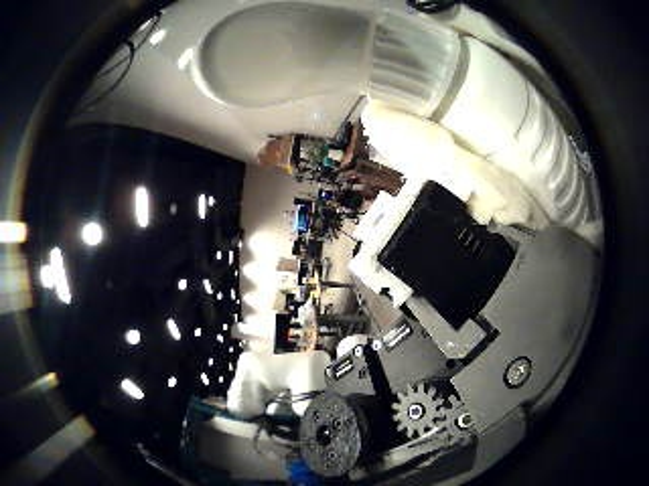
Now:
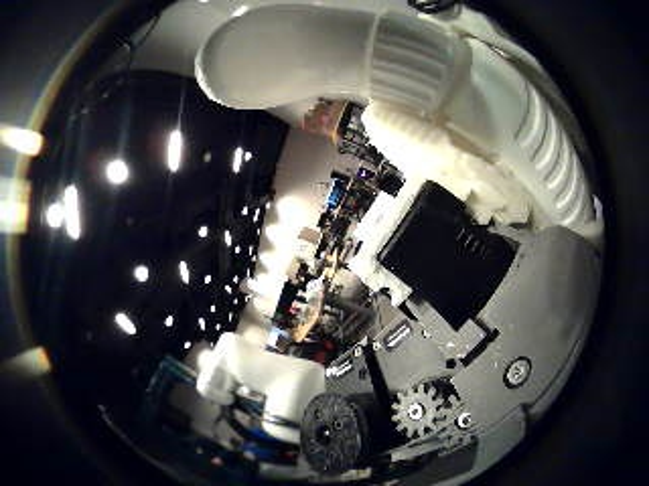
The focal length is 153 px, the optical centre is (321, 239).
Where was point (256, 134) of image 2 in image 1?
[216, 178]
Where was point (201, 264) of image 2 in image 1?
[188, 316]
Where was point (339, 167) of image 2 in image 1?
[300, 193]
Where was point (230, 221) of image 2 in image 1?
[206, 269]
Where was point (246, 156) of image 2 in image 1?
[209, 201]
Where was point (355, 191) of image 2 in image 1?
[320, 212]
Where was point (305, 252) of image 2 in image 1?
[287, 282]
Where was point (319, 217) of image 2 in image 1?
[292, 245]
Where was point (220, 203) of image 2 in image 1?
[192, 252]
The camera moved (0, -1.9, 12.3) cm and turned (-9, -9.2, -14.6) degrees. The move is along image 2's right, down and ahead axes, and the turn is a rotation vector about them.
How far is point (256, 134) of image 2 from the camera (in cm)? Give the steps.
Same point in image 1: (216, 178)
Lens distortion: too large to triangulate
Estimated depth ≈ 391.2 cm
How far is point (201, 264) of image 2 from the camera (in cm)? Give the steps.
Same point in image 1: (188, 316)
Lens distortion: too large to triangulate
Estimated depth ≈ 387.2 cm
